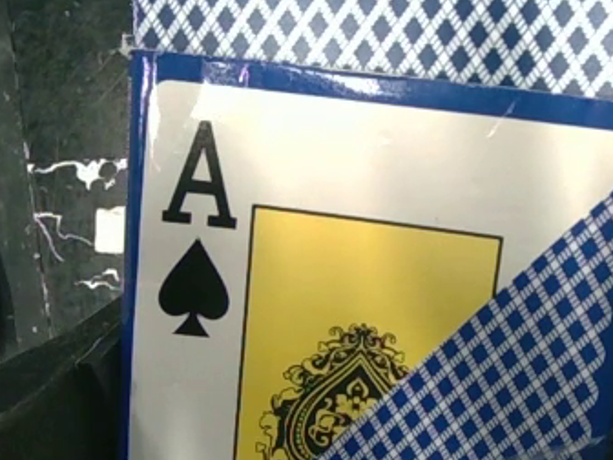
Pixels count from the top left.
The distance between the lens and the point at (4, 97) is 11.7in.
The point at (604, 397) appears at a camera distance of 3.7in.
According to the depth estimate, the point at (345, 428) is 4.0in from the camera.
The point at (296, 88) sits 3.7in from the camera.
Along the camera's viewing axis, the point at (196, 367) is 4.1in out.
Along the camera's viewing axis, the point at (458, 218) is 3.7in out.
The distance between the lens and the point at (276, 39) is 3.8in.
